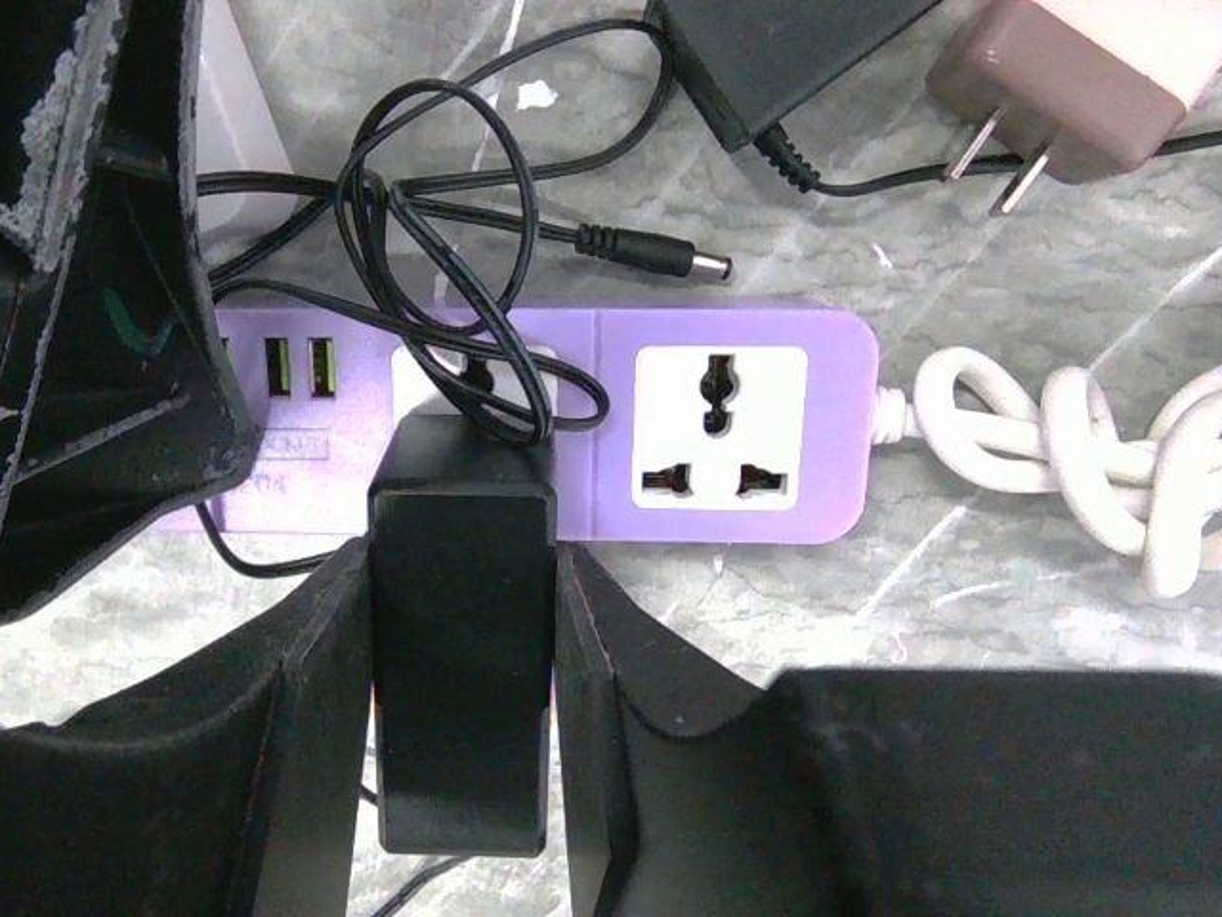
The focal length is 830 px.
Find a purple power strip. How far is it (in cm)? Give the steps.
Position in the image: (304, 495)
Endpoints: (695, 308), (695, 541)
Apparent span = 541 - 308 = 233 px
Real span ≈ 4.8 cm
Distance = focal length × real span / apparent span = 830 × 4.8 / 233 = 17.1 cm
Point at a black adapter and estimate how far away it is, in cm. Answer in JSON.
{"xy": [758, 48], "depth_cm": 15.5}
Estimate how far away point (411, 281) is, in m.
0.195
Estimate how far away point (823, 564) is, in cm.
20.4
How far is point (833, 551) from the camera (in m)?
0.204
